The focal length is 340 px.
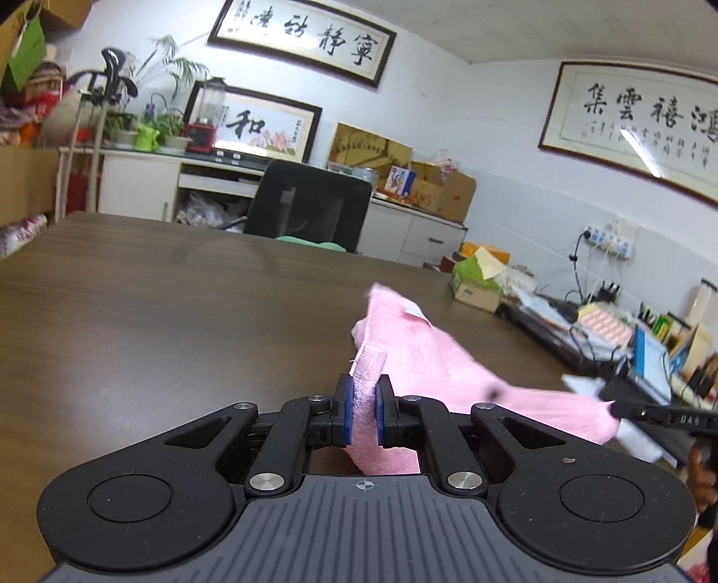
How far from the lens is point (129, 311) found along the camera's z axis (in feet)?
0.914

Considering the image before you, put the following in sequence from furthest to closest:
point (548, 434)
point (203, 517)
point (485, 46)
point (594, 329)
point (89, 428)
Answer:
point (485, 46) > point (594, 329) > point (89, 428) > point (548, 434) > point (203, 517)

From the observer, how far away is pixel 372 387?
148 mm

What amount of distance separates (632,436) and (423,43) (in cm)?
247.6

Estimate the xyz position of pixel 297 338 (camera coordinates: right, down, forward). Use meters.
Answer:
(-0.072, 0.035, 0.347)

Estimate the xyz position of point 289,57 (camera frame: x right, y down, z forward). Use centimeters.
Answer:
(-46.8, -151.0, 159.7)

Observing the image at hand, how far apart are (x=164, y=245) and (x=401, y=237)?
148.8 centimetres

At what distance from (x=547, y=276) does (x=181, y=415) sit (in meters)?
1.566

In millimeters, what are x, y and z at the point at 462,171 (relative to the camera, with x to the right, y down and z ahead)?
(627, -871, 2002)

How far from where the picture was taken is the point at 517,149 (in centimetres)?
159.7

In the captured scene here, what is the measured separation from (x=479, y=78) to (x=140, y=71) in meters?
2.143

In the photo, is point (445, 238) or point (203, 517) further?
point (445, 238)

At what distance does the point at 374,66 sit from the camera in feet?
5.842

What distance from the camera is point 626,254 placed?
103.0 cm

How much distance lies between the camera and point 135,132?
1.137 metres

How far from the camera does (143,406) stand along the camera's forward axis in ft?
0.623

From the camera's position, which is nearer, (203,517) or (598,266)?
(203,517)

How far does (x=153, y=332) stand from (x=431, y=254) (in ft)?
5.872

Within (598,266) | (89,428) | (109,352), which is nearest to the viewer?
(89,428)

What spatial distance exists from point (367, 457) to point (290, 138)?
6.778ft

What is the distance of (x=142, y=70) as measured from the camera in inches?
45.72

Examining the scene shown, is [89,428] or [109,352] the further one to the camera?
[109,352]

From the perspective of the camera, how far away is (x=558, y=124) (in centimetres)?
132.9
